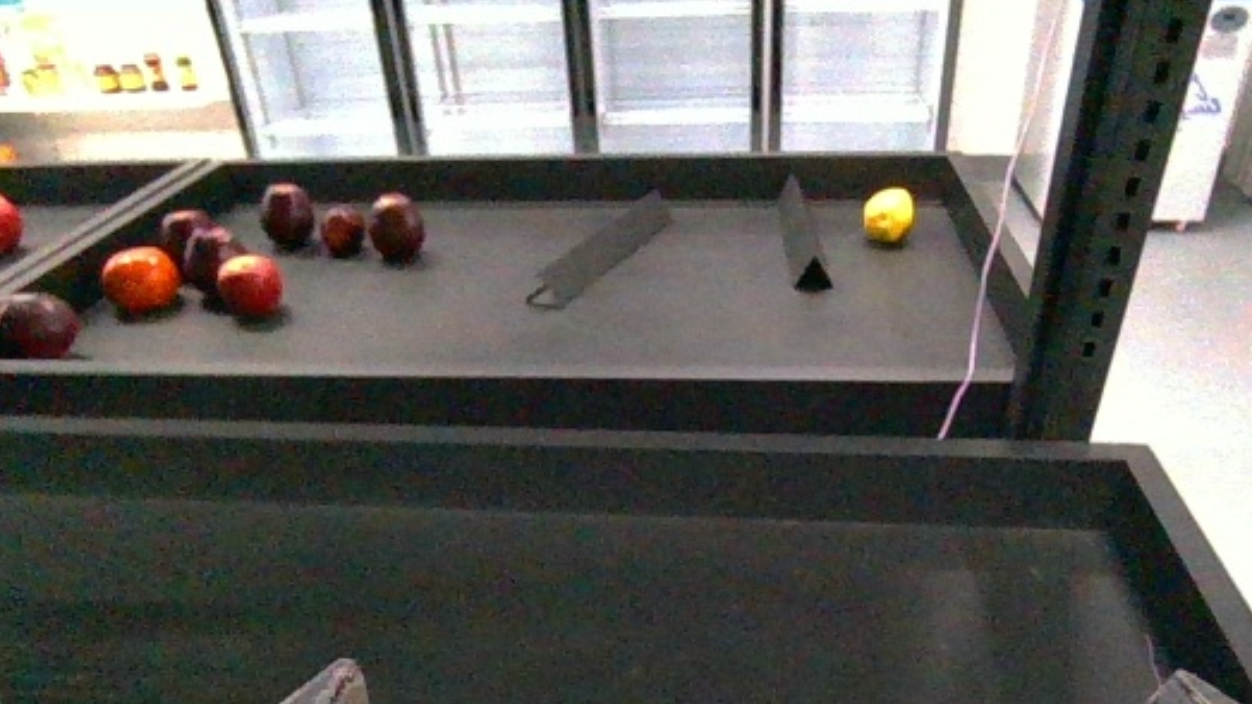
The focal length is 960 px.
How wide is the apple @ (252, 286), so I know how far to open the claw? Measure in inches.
3.0 inches
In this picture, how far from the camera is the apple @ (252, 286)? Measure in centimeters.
119.6 centimeters
